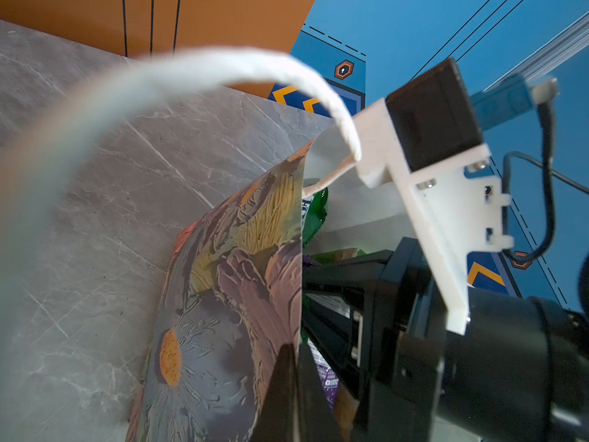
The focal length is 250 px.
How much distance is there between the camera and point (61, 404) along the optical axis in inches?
9.76

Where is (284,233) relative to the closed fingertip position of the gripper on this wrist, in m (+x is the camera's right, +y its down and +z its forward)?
(-0.005, -0.044, 0.018)

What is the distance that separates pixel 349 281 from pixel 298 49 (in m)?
0.508

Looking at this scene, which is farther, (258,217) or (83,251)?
(83,251)

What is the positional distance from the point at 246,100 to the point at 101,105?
0.830ft

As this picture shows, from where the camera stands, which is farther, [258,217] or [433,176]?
[258,217]

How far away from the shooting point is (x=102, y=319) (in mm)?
286

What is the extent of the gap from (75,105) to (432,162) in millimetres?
468

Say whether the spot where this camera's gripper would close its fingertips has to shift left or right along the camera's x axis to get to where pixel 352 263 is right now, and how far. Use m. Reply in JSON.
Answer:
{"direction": "right", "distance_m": 0.033}

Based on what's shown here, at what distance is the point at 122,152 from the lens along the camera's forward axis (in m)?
0.362

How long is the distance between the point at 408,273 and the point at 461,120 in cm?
6.7

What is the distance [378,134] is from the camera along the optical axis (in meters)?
0.102

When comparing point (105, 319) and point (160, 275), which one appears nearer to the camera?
point (105, 319)

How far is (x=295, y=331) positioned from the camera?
9.1 cm

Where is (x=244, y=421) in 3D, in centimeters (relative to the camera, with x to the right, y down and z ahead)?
(-2.2, 8.1, 10.9)

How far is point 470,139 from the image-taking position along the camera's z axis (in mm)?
88

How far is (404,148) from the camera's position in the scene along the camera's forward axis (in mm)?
98

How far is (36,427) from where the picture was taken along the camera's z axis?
23.6 centimetres

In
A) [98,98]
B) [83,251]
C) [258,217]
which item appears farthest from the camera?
[98,98]

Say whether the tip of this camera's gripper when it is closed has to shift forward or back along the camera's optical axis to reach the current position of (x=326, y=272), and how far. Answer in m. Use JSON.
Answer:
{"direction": "forward", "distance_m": 0.048}

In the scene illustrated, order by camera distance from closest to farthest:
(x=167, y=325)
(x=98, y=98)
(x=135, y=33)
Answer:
1. (x=167, y=325)
2. (x=98, y=98)
3. (x=135, y=33)

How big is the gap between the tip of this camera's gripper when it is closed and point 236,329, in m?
0.042

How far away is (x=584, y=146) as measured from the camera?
56.0 centimetres

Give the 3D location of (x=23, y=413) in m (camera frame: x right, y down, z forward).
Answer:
(-0.253, 0.169, 0.235)

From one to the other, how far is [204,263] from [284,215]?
0.081 metres

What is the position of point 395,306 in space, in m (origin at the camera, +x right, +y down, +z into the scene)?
(0.045, 0.035, 0.110)

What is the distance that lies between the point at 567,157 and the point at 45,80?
1030 mm
